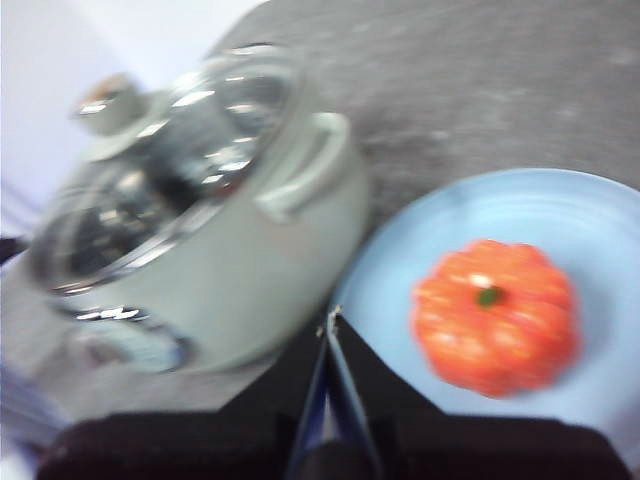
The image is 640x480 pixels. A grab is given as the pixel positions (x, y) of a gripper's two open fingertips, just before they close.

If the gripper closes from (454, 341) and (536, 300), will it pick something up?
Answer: No

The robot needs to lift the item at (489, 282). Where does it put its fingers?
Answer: [[417, 355], [578, 283]]

